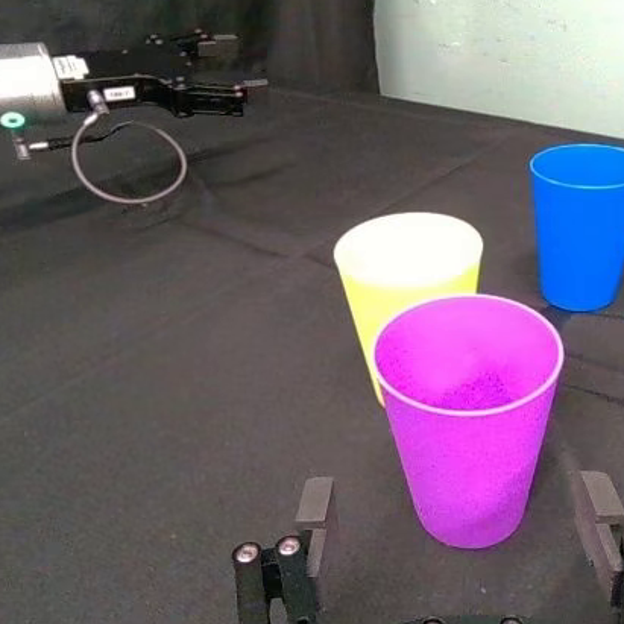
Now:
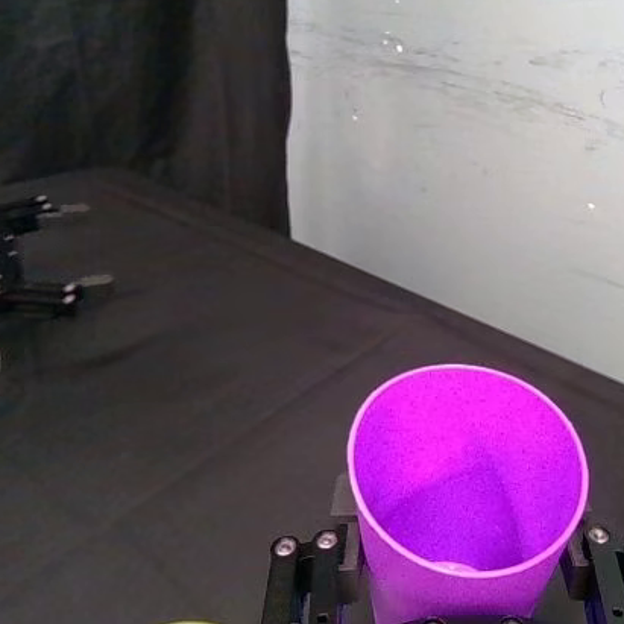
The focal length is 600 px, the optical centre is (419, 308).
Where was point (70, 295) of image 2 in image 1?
[239, 92]
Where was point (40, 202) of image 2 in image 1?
[198, 33]
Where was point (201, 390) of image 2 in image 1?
[346, 186]
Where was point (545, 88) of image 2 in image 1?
out of view
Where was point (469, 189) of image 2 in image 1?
[550, 47]
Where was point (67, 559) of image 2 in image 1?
[274, 275]
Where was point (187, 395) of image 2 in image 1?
[335, 189]
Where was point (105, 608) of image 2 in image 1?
[313, 295]
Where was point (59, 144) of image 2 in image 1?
hidden
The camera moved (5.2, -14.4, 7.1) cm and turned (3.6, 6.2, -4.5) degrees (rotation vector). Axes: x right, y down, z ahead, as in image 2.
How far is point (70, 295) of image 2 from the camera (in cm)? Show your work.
Match in image 1: (239, 92)
Lens distortion: small
Corrected for the turn = (239, 92) rotated by (-3.6, -6.2, 4.5) degrees = (187, 110)
Disparity in y = 110 - 295 = -185 px
Pixels from centre = 110 - 308 = -198 px
Depth = (focal length * move down - pixels from centre * move ahead) / disparity = (600 * (-14.4) - (-198) * 7.1) / (-185) = (-8640 - (-1405.8)) / (-185) = -7234.2 / (-185) = 39.1 cm
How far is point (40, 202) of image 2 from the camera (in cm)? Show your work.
Match in image 1: (198, 33)
Lens distortion: small
Corrected for the turn = (198, 33) rotated by (-3.6, -6.2, 4.5) degrees = (150, 47)
Disparity in y = 47 - 202 = -155 px
Pixels from centre = 47 - 308 = -261 px
Depth = (focal length * move down - pixels from centre * move ahead) / disparity = (600 * (-14.4) - (-261) * 7.1) / (-155) = (-8640 - (-1853.1)) / (-155) = -6786.9 / (-155) = 43.8 cm
